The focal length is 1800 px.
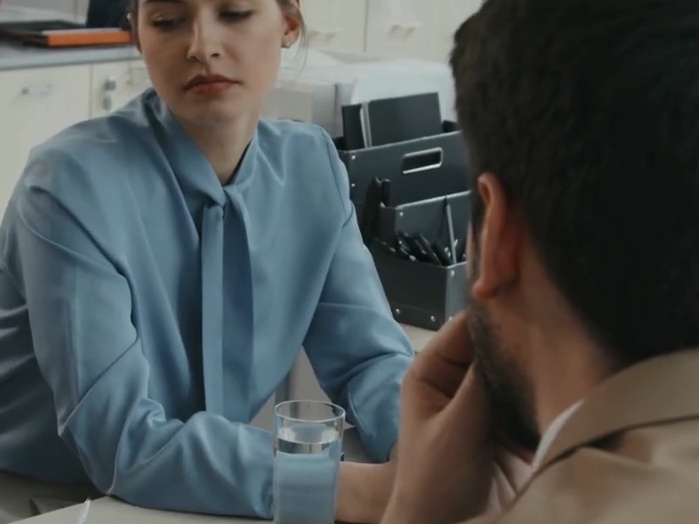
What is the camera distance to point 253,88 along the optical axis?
221 cm

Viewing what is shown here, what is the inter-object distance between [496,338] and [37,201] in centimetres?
112

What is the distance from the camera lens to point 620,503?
847 mm

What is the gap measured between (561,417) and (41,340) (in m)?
1.13

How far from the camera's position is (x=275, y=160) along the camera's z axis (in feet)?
7.48

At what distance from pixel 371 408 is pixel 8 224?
496mm

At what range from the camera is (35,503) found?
6.93ft

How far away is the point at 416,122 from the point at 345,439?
960 mm

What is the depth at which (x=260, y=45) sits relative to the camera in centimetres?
223

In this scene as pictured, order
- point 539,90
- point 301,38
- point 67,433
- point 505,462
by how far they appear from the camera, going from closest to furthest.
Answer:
point 539,90 < point 505,462 < point 67,433 < point 301,38

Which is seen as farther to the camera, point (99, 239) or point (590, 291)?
point (99, 239)

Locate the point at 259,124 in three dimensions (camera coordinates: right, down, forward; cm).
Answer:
(-12, -18, 231)

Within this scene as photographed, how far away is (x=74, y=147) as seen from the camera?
210cm

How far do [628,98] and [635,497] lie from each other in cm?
19

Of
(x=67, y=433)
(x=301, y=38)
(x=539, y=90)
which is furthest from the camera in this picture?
(x=301, y=38)

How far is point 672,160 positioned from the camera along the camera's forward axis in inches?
35.3

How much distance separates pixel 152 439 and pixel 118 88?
8.38 feet

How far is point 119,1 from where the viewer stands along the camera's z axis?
14.2 feet

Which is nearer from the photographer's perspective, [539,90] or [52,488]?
[539,90]

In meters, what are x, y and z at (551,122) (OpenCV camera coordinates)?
(0.10, -0.07, 0.91)

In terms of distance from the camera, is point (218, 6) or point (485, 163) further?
point (218, 6)

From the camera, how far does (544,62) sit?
0.92 m

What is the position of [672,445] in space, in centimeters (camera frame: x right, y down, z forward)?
(16, 9, 89)
